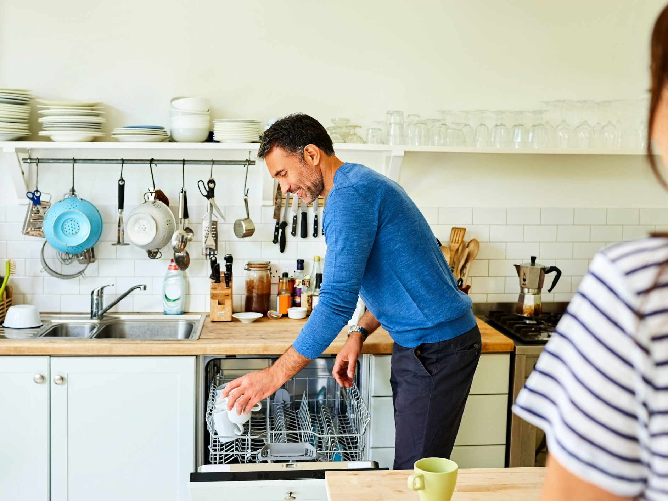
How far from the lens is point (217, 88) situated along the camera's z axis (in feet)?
10.3

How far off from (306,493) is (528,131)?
2.10 meters

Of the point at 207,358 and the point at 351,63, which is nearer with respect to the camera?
the point at 207,358

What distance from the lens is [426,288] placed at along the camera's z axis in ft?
6.89

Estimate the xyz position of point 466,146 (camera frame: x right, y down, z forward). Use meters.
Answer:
(0.61, -0.48, 3.12)

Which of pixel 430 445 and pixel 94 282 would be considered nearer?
pixel 430 445

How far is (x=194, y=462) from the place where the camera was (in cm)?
265

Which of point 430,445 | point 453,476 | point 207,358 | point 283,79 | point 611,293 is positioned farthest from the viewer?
point 283,79

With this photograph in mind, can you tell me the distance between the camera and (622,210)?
340 cm

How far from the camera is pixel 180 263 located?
314 cm

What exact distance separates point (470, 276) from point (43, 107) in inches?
85.0

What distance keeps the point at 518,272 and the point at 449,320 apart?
118 cm

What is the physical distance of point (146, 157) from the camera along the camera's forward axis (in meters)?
3.14

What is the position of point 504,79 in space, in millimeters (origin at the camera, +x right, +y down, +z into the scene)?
(824, -823, 3275)

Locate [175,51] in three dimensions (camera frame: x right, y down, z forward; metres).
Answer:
(-0.73, -0.92, 3.11)

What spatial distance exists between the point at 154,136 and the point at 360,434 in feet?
5.02

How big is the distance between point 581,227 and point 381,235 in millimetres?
1699

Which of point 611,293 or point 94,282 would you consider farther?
point 94,282

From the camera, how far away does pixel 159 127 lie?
2.96 m

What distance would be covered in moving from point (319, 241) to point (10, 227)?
1441mm

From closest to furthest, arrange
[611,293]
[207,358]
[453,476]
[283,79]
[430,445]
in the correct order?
[611,293] → [453,476] → [430,445] → [207,358] → [283,79]

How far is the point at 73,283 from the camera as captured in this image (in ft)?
10.4

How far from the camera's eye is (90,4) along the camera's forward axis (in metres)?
3.07
